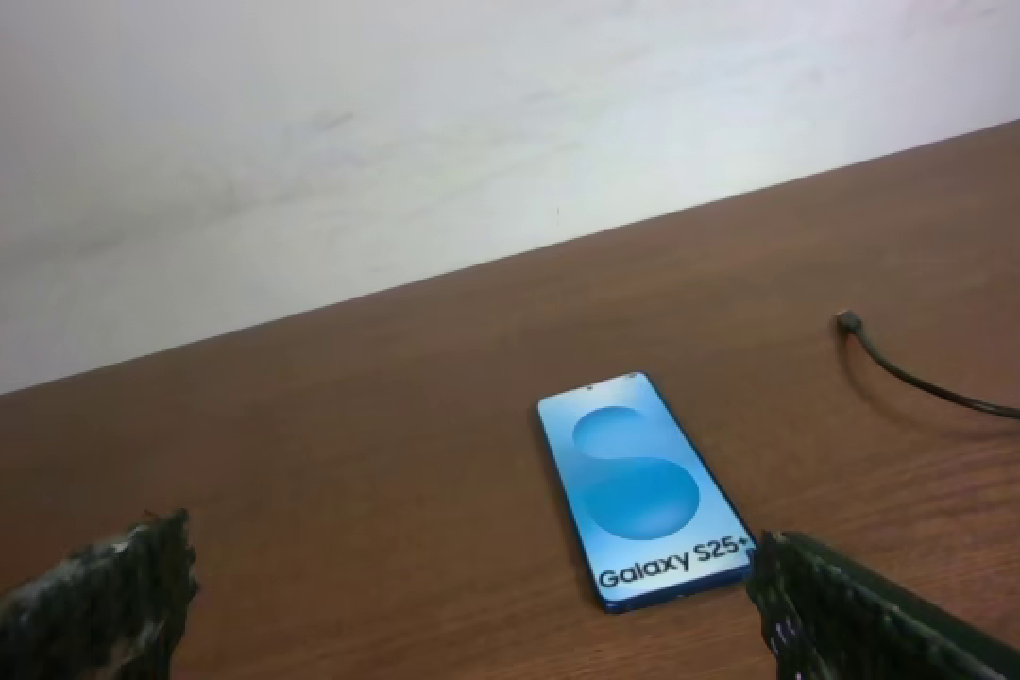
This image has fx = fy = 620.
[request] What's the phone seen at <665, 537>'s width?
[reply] 2.9 in
